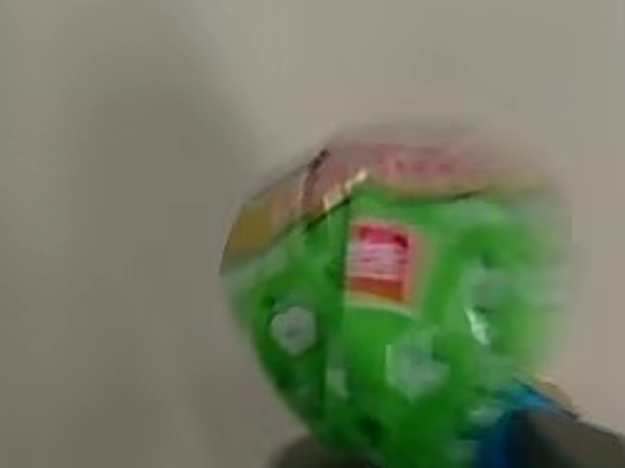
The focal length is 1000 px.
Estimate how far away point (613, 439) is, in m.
0.087
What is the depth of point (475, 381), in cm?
8.6
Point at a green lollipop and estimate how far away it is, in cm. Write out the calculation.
Location: (391, 275)
Edge pixels: (239, 214), (534, 367)
Apparent span = √((534 - 239)² + (367 - 214)²) = 332 px
Physical span ≈ 3.0 cm
Distance from the camera = focal length · physical span / apparent span = 1000 · 3.0 / 332 = 9.0 cm
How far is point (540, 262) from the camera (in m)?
0.091
